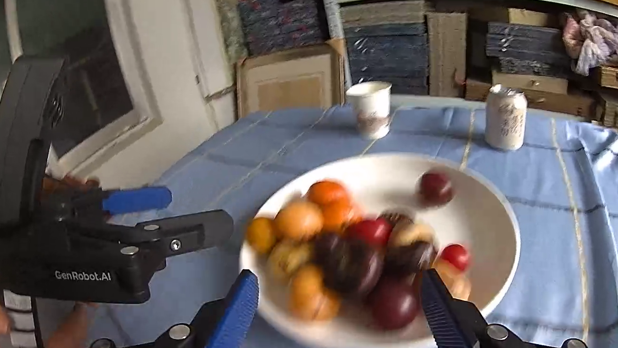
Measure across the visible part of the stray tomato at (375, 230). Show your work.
Physical span ≈ 3.2 cm
Opposite edges: (353, 224), (389, 235)
Span in the image = √((389 - 353)² + (235 - 224)²) = 38 px
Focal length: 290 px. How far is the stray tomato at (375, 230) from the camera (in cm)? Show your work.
Depth = focal length × physical span / span in the image = 290 × 3.2 / 38 = 24.4 cm
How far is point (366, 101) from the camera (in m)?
0.454
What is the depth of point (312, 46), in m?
1.293
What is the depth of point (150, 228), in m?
0.110
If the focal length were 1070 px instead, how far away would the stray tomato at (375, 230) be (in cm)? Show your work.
Depth = focal length × physical span / span in the image = 1070 × 3.2 / 38 = 90.1 cm
